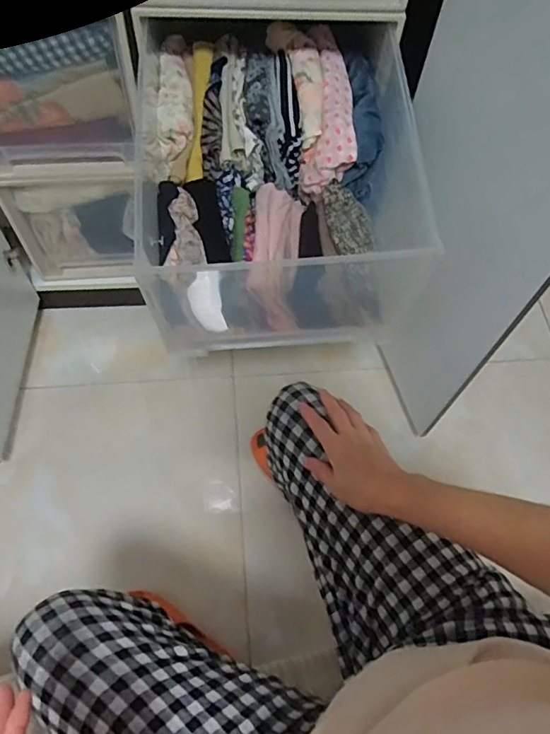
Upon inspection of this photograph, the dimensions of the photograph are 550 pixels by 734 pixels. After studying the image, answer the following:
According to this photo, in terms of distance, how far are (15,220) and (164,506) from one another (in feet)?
2.046

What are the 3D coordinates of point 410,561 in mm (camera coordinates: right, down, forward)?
(137, 198, 534)

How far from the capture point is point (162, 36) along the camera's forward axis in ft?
2.807

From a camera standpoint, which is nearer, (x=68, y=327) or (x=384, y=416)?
(x=384, y=416)

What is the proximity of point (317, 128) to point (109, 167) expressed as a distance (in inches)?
15.61

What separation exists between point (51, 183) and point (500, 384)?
1.022m

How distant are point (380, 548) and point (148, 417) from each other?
70.3 cm

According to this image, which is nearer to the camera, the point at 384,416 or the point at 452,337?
the point at 452,337

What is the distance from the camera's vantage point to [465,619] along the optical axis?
503mm

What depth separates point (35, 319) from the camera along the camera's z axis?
45.76 inches

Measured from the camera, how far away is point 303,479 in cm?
60.2

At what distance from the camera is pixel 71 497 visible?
1.039m

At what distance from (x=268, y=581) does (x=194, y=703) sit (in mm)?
820

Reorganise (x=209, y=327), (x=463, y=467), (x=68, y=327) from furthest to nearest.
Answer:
(x=68, y=327) > (x=463, y=467) > (x=209, y=327)

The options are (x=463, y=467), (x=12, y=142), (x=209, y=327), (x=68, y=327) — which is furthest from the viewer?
(x=68, y=327)

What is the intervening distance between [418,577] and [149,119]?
726 millimetres

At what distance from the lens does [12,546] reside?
100.3 cm

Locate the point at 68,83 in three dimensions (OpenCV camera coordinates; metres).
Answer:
(-0.317, -0.434, 0.807)

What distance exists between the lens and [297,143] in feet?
2.594

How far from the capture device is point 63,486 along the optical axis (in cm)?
105.1

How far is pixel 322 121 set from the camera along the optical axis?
798mm

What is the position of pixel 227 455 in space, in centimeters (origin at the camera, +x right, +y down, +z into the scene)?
(-9.8, 18.5, 109.9)

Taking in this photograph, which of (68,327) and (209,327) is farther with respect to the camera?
(68,327)
